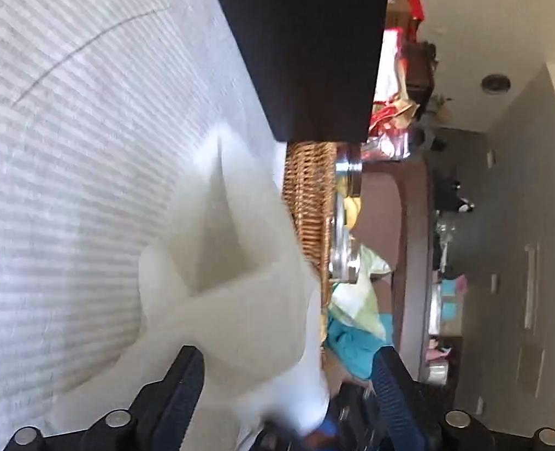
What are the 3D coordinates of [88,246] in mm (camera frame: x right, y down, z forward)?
(-68, 6, 108)

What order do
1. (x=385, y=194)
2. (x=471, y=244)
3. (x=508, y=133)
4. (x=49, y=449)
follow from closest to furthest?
(x=49, y=449) < (x=385, y=194) < (x=508, y=133) < (x=471, y=244)

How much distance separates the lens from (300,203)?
42.5cm

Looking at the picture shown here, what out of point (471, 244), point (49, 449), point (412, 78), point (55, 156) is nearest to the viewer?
point (49, 449)

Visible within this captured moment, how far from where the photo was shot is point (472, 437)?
63mm

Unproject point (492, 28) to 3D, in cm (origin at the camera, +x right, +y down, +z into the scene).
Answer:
(159.7, -157.4, 187.0)

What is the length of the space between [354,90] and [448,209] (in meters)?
2.05

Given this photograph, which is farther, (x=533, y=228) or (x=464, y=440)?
(x=533, y=228)

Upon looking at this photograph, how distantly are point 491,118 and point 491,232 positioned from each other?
1.32 meters

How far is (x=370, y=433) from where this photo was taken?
0.605ft

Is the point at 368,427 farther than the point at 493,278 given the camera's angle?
No

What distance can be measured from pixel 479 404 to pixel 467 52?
147.57 inches

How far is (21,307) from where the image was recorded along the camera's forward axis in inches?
2.96

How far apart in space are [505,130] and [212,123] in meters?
3.86

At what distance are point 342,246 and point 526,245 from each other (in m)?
3.15

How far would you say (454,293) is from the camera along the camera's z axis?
1.96m

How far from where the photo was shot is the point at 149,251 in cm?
14.7

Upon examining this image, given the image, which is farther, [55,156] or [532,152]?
[532,152]

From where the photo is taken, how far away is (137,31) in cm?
12.2

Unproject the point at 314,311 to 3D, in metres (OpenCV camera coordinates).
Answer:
(0.018, 0.041, 0.157)

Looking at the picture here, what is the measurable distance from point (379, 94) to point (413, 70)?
215.8 centimetres

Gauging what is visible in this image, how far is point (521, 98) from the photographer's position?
2.58 meters

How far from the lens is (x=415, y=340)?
192.2 centimetres
